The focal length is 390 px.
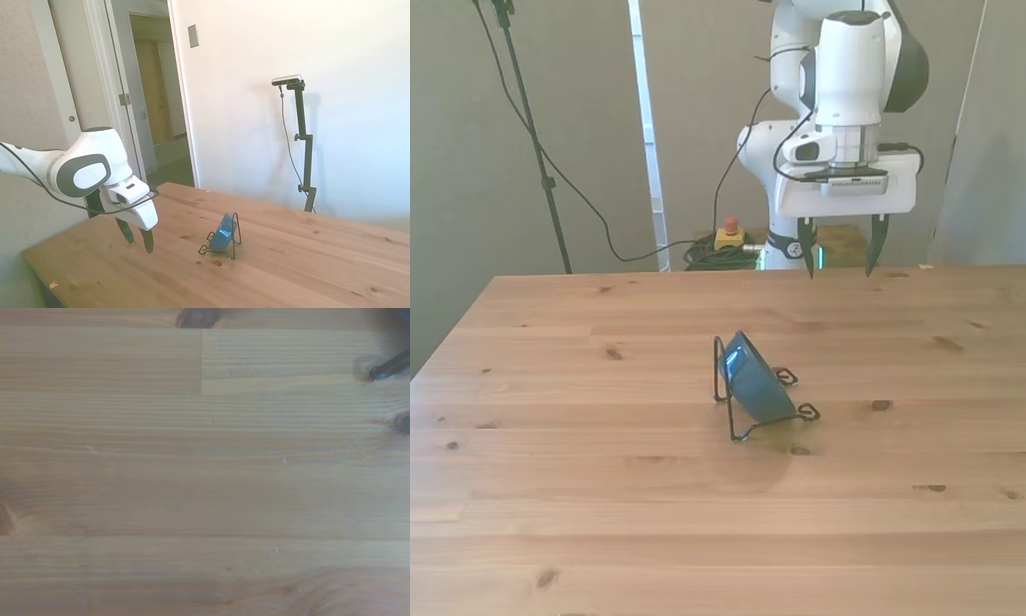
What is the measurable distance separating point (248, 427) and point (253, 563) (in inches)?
3.37

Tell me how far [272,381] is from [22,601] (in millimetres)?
208

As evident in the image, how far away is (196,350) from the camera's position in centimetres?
26.5

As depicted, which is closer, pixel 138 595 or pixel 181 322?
pixel 138 595

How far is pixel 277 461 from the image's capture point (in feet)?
0.826

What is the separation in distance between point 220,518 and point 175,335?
0.126 meters

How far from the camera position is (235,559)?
0.242m

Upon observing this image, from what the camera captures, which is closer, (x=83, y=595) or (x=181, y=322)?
(x=83, y=595)

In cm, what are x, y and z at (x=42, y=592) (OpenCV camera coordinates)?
(-9.7, 7.8, 23.9)

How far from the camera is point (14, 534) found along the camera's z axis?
0.806ft

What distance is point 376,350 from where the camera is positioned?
0.263m

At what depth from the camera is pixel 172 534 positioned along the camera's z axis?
245mm

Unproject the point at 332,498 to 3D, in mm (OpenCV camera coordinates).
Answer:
(80, 21, 248)

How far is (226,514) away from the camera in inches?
9.70

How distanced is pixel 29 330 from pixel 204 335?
11.8cm

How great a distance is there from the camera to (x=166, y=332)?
10.54 inches

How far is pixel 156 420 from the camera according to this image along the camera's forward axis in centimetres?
25.7

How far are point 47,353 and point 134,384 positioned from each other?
6.2cm

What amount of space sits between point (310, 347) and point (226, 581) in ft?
0.531

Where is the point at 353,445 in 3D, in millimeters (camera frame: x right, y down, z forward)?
(95, -12, 253)
